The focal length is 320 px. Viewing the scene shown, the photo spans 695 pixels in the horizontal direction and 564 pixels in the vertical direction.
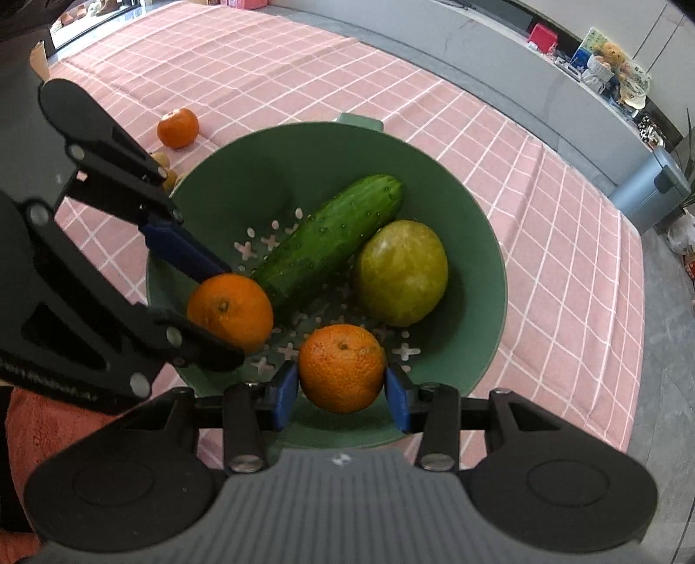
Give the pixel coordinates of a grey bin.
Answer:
[652,195]

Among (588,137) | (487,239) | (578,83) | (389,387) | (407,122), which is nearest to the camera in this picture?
(389,387)

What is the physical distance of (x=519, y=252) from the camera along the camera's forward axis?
0.939 feet

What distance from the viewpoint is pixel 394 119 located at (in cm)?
33.6

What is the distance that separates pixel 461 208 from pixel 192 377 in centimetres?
18.3

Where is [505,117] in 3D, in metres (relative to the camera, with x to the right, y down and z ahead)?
(0.243, -0.263, 0.394)

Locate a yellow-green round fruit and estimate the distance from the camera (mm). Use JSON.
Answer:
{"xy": [402, 273], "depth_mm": 187}

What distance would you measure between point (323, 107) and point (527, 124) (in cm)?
132.8

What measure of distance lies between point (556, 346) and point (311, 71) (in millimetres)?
433

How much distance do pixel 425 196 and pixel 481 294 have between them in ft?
0.254

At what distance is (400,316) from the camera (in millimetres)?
196

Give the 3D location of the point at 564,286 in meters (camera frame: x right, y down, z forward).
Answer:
(0.229, -0.006, 0.282)

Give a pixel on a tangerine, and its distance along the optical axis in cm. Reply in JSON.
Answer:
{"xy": [178, 128], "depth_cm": 25.2}

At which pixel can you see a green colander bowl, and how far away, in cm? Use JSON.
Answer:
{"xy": [261, 165], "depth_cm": 20.4}

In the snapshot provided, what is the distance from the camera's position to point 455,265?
0.683 ft

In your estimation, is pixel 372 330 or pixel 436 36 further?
pixel 436 36

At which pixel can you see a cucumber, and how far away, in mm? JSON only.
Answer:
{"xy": [335, 234], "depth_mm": 196}

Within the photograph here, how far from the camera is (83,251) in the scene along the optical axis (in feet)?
0.708

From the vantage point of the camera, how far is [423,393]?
108 mm

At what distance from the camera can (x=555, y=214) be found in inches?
12.75

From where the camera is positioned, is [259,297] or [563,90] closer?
[259,297]

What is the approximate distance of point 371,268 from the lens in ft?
0.635
